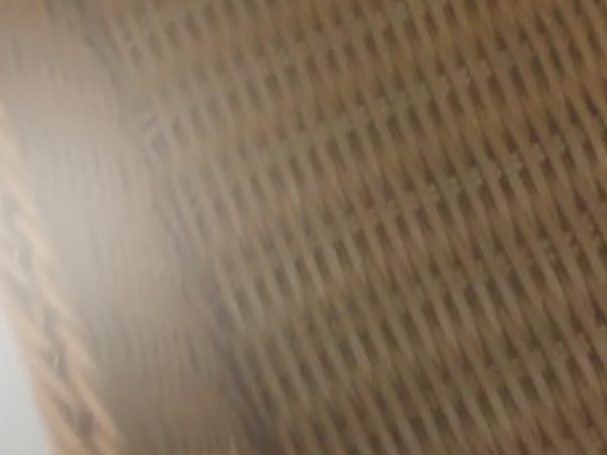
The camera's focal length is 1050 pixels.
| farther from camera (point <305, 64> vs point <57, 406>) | Point <305, 64>. |
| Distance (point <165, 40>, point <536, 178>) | 102 millimetres. |
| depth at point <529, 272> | 253 millimetres. |
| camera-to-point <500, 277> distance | 252 millimetres. |
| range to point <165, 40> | 279 millimetres. |
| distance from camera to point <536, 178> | 260 millimetres. |
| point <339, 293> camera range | 254 millimetres. |
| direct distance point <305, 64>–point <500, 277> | 75 millimetres. |
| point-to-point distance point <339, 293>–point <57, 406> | 81 millimetres. |
